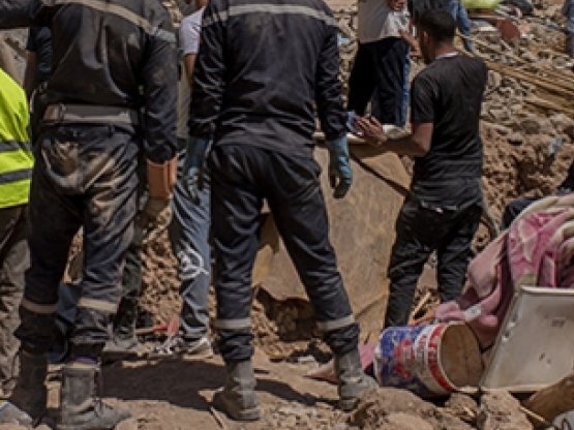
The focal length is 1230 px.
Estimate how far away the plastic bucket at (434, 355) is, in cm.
434.8
